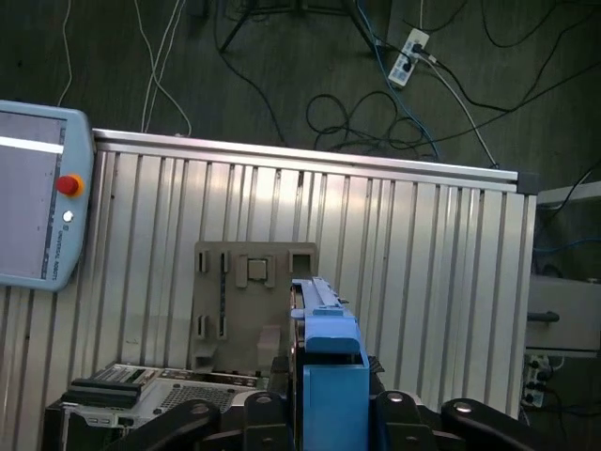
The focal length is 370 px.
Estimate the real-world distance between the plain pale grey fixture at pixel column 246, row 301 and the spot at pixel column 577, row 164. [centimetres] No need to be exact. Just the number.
158
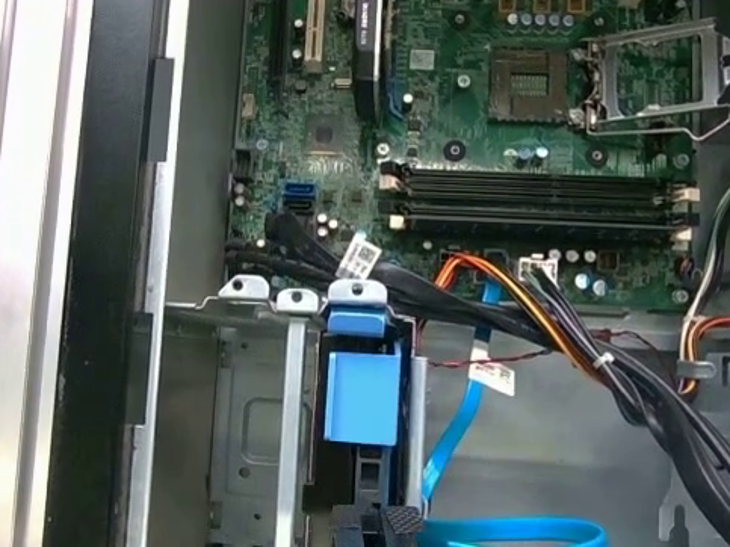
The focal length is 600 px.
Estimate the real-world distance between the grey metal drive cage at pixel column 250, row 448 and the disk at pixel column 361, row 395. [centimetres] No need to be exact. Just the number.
17
